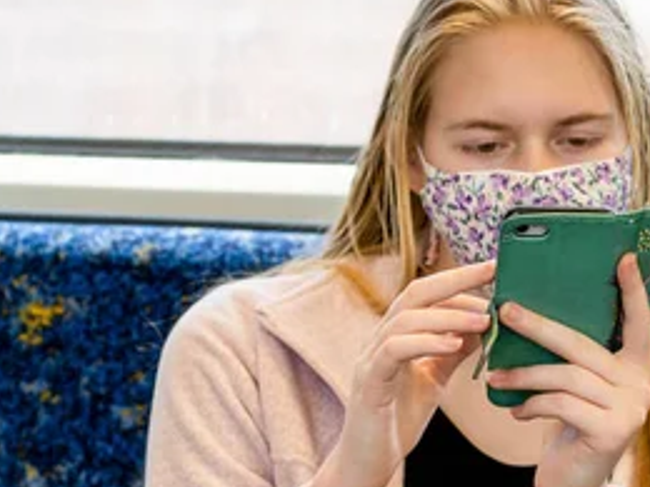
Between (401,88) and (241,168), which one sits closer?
(401,88)

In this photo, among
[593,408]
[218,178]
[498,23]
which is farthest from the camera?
[218,178]

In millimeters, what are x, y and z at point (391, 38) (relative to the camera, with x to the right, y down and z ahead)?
(70, -217, 1964)

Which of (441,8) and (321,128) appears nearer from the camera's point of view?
(441,8)

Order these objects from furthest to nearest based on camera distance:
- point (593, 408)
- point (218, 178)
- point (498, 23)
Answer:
1. point (218, 178)
2. point (498, 23)
3. point (593, 408)

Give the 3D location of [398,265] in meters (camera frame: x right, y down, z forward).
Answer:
(0.06, 0.02, 1.60)

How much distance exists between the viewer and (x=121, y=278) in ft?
6.10

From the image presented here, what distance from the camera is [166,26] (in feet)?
6.65

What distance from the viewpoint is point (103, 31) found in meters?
2.05

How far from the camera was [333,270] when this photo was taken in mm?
1611

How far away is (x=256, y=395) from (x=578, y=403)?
38 cm

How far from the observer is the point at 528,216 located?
3.96 ft

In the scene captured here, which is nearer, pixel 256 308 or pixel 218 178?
pixel 256 308

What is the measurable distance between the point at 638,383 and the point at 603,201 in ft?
0.63

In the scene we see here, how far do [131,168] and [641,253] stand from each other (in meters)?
0.83

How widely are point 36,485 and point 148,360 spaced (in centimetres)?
17

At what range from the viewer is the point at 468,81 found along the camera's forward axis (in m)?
1.49

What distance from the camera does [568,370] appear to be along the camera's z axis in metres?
1.27

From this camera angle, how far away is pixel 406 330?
4.26 feet

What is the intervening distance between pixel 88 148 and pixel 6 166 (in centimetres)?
9

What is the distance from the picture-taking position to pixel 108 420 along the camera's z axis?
6.09 feet

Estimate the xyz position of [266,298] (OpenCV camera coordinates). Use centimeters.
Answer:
(-5, 5, 160)

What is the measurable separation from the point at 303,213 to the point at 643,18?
0.40 meters
